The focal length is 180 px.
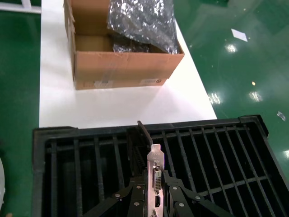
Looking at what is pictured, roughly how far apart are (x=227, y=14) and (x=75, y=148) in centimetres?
312.8

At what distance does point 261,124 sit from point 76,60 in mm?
533

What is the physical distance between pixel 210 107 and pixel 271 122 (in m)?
1.671

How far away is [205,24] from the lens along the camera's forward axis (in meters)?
2.373

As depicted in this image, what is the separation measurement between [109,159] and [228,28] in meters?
2.766

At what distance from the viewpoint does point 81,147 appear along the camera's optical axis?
35.5cm

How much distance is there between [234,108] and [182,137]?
1.605 meters

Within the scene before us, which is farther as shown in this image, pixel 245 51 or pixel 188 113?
pixel 245 51

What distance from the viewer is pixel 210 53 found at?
6.922 feet

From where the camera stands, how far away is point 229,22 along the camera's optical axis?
260.1cm

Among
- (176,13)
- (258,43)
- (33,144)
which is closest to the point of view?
(33,144)

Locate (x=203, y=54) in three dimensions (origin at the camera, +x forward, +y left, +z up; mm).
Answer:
(2053, -670, 637)

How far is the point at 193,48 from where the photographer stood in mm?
2054

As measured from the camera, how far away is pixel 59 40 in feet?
1.986

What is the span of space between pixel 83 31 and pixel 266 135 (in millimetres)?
673

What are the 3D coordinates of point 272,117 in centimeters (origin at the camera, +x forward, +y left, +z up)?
(195.6, -141.9, -8.5)

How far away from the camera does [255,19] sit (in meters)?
2.947

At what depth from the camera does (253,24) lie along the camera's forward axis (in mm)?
2837

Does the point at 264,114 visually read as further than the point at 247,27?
No

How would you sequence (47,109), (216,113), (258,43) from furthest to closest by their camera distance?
(258,43), (216,113), (47,109)

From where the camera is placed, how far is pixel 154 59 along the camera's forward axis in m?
0.499

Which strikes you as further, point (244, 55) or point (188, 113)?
point (244, 55)

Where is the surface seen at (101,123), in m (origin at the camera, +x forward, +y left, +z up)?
(0.519, 0.129, -0.040)
